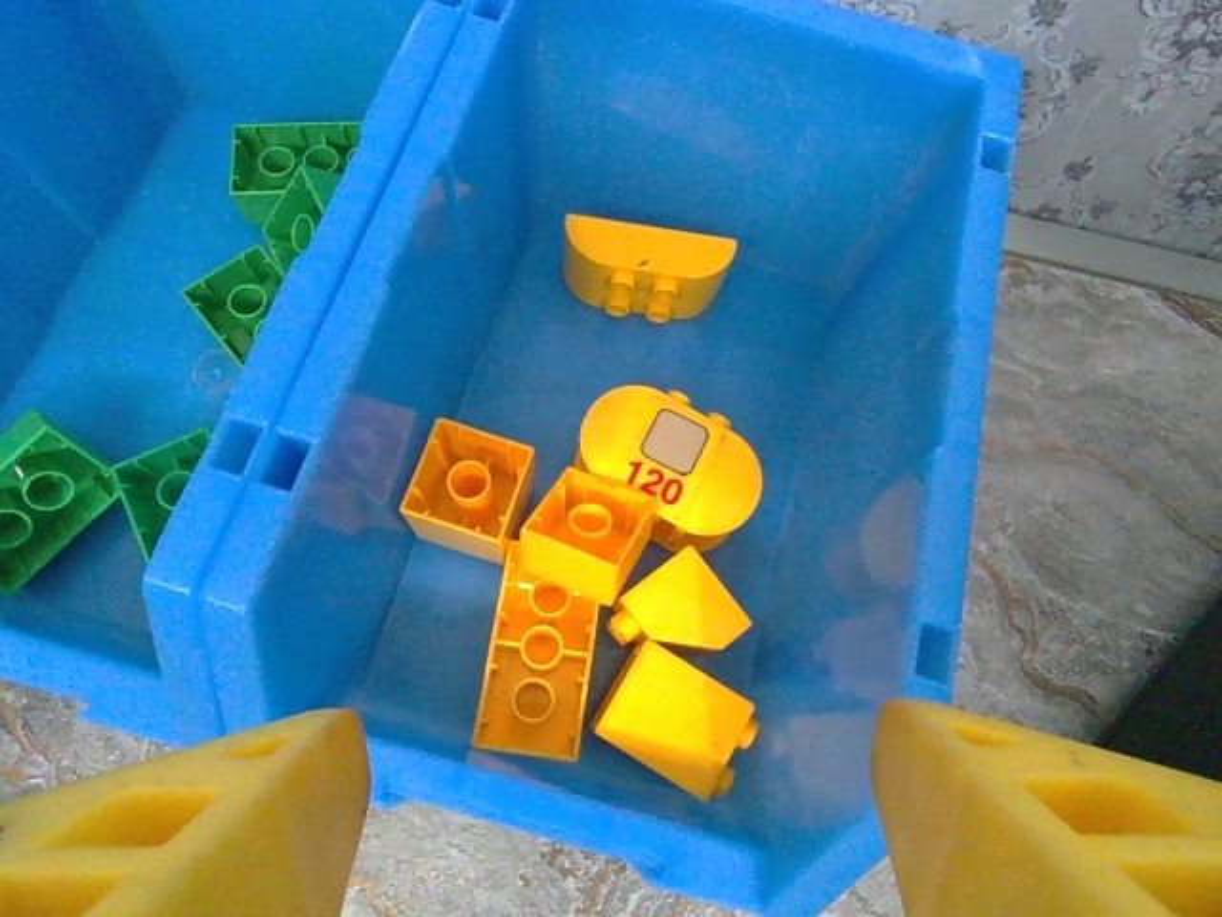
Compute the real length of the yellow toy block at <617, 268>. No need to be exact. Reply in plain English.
close to 0.06 m

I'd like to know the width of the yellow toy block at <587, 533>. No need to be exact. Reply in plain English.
My estimate is 0.03 m.

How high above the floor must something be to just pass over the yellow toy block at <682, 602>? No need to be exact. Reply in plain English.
It reaches 0.04 m.

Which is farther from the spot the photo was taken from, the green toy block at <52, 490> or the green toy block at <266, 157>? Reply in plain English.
the green toy block at <266, 157>

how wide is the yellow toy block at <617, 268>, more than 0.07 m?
no

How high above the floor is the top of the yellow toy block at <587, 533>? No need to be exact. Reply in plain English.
It reaches 0.05 m.

